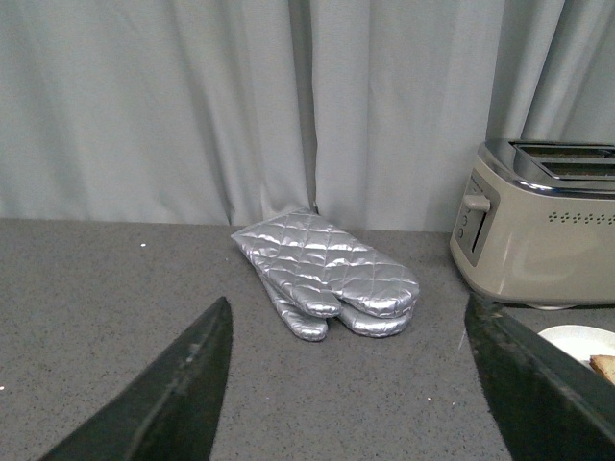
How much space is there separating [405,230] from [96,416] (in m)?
0.67

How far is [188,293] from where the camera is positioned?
21.06 inches

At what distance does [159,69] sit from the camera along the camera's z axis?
547 millimetres

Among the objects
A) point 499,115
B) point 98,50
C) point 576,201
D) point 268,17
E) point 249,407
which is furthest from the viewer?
point 499,115

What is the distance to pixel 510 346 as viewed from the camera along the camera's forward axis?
0.08m

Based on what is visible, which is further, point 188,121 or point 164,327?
point 188,121

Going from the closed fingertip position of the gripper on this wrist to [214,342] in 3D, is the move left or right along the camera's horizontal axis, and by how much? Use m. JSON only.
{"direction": "left", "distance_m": 0.030}

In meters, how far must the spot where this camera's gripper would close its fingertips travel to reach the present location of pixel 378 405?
0.34

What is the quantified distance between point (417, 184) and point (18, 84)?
0.63 metres

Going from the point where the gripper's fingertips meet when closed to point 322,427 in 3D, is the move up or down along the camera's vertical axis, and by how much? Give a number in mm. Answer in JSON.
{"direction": "down", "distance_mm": 168}

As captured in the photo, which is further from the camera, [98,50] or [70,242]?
[70,242]

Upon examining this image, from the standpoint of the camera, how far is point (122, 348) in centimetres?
44.9

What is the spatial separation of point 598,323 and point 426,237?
27.0cm

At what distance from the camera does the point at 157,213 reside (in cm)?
68.4

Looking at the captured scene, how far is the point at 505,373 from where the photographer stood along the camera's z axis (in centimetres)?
8.0

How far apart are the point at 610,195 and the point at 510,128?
207 millimetres

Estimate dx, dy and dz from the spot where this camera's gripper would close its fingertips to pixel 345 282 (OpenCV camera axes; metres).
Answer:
(0.040, 0.043, 0.404)

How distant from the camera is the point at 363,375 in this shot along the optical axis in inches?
16.78

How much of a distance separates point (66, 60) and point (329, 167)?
0.41 meters

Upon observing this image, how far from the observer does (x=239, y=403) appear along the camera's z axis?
0.39 m

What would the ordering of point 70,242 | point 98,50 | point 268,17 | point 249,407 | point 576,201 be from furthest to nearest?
point 70,242, point 98,50, point 268,17, point 576,201, point 249,407

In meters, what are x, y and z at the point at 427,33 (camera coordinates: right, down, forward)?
(0.162, -0.275, 0.514)

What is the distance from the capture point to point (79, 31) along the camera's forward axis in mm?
525

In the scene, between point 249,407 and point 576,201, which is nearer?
point 249,407

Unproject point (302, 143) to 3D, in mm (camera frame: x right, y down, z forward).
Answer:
(-8, -146, 606)

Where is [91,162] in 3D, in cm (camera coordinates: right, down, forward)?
(-35.7, -12.2, 63.2)

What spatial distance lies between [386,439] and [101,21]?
622 millimetres
